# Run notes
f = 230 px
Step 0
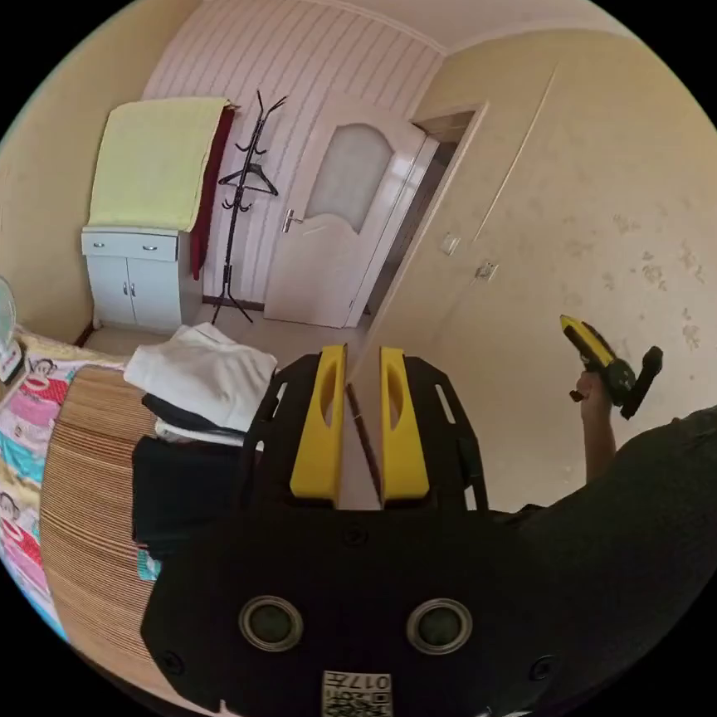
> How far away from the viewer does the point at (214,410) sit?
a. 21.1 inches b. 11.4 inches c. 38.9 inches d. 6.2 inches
a.
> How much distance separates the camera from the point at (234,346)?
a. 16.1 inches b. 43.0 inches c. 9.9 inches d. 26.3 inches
d.
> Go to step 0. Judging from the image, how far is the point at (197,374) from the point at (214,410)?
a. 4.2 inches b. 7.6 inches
a.
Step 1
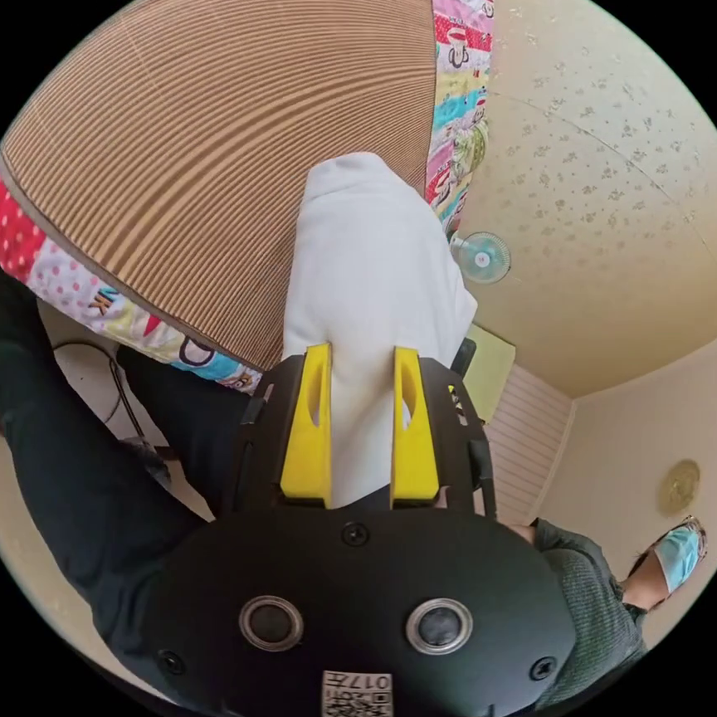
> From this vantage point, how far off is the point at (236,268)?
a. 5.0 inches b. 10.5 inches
b.
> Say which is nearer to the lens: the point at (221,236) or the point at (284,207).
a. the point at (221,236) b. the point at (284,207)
a.
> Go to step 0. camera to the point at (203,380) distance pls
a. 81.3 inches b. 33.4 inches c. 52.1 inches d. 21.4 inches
d.
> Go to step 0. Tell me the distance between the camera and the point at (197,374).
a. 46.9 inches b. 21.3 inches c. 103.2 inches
b.
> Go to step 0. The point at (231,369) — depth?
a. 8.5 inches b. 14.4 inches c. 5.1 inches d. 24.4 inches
d.
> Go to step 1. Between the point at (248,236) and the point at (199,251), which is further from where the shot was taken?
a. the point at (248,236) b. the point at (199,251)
a.
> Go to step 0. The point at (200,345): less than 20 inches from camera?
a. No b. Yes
a.
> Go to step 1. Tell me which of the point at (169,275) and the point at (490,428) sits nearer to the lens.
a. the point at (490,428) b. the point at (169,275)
b.
